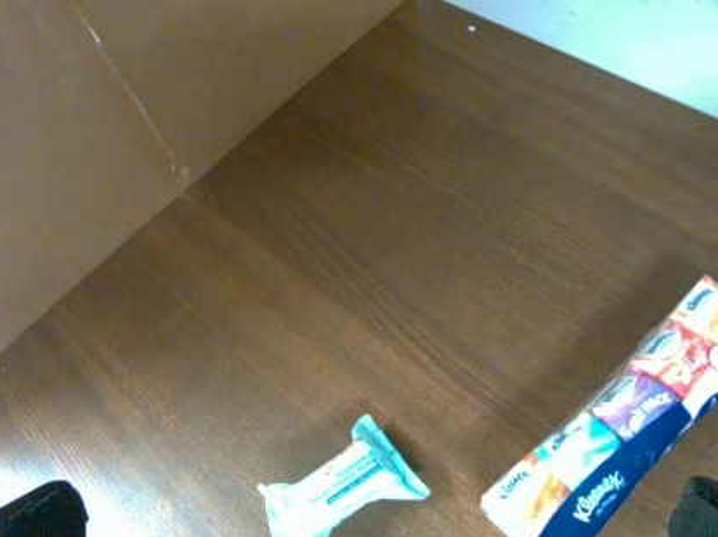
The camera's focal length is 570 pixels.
Relative to the gripper in the camera image, which side does the long Kleenex tissue pack leave unoccupied, left or right?
A. right B. left
Answer:
B. left
If the arms must not cross, with one working from the image's left and the other from its right, which object goes to the left arm, the long Kleenex tissue pack or the teal wipes packet at pixel (366, 475)?
A. the long Kleenex tissue pack B. the teal wipes packet
Answer:
B. the teal wipes packet
